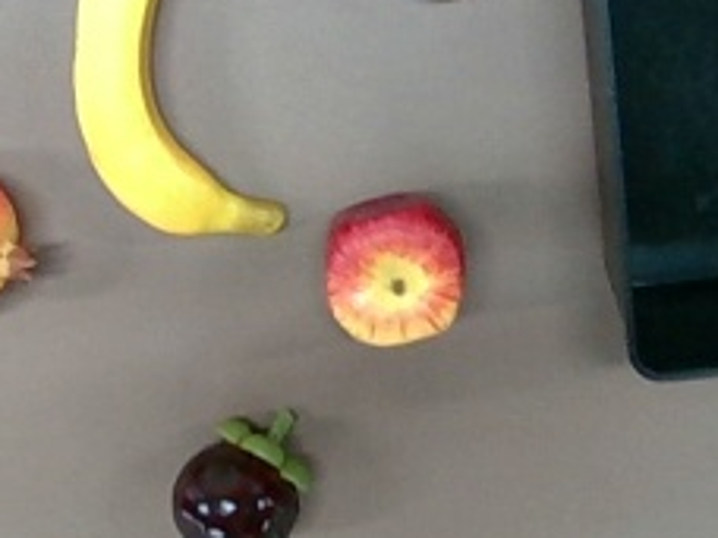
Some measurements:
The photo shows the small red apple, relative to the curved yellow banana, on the right.
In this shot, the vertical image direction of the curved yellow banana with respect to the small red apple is up.
